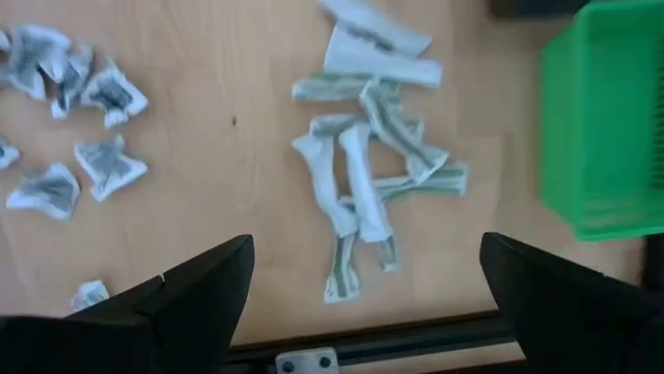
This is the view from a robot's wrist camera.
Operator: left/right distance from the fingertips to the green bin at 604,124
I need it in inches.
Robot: 8.0 in to the right
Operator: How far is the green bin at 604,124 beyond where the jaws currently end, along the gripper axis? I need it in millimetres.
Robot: 170 mm
